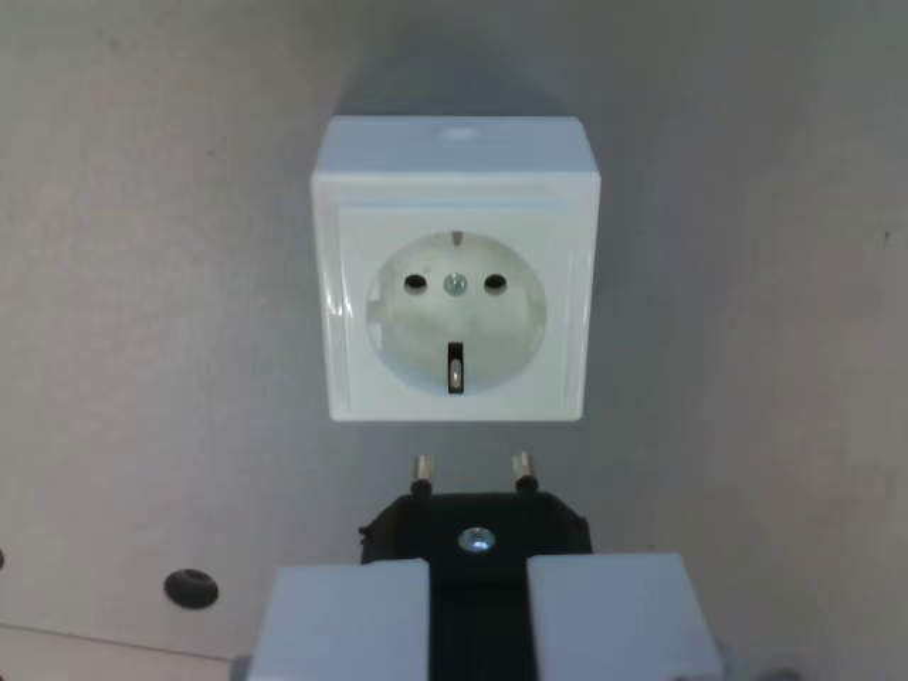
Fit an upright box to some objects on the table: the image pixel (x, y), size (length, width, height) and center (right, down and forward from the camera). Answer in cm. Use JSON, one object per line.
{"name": "white power socket", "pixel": [456, 256], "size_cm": [6.1, 5.9, 5.2], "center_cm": [0.0, -2.0, 20.8]}

